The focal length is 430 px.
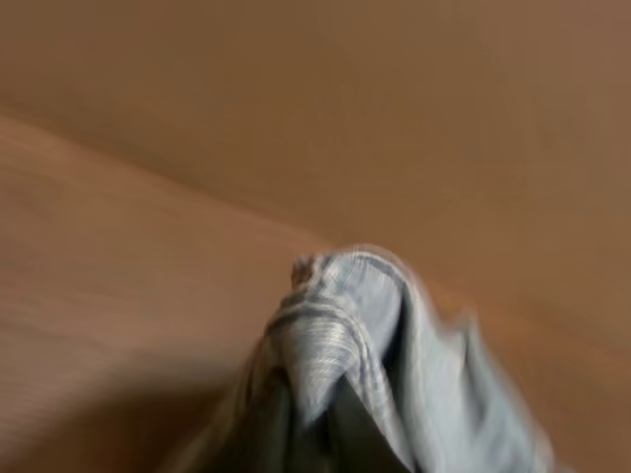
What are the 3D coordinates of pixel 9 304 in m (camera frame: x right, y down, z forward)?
(-0.196, 0.044, 0.269)

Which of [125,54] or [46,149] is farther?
[46,149]

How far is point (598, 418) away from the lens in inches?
22.35

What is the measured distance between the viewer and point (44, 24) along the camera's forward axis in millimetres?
286

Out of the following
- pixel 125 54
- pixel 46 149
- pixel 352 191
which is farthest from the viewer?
pixel 352 191

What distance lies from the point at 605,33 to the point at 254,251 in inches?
12.68

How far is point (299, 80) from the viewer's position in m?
0.326

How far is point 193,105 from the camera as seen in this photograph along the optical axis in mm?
342

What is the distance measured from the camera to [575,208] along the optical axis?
0.456 meters

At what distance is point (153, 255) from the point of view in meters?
0.340

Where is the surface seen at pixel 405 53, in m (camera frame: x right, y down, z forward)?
(0.066, -0.134, 0.311)

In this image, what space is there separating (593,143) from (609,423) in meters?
0.411

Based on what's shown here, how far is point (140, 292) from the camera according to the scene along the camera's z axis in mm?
319

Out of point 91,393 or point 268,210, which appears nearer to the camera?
point 91,393

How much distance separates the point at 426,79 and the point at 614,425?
553 millimetres

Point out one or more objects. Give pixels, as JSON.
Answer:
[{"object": "shorts", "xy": [339, 348]}]

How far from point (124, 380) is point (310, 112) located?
0.243 m

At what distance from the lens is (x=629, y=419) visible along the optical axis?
60.7 cm
